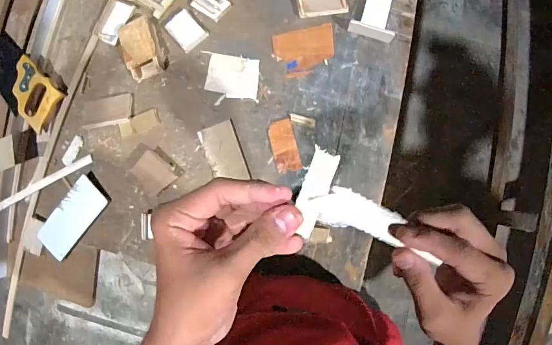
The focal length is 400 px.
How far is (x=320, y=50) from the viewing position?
670 mm

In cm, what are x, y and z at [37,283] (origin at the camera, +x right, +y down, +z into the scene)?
(-47.9, 21.3, 67.2)

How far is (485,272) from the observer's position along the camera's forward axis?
9.46 inches

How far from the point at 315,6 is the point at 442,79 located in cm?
86.5

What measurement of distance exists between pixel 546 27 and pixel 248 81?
147.7 centimetres

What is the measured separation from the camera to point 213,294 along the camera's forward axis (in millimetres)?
233

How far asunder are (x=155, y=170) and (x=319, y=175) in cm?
45.5

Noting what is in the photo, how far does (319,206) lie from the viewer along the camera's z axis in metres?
0.248

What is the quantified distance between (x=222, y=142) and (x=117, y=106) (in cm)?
21.1

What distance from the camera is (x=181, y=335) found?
0.236m

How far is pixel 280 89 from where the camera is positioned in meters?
0.675

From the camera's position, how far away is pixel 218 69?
68.2 centimetres

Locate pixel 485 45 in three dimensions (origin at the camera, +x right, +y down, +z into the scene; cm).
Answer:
(79.2, -50.0, 132.5)

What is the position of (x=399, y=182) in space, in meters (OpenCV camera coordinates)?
(0.443, 0.032, 1.391)

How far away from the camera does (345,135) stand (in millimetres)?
661

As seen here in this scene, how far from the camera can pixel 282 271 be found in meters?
0.651
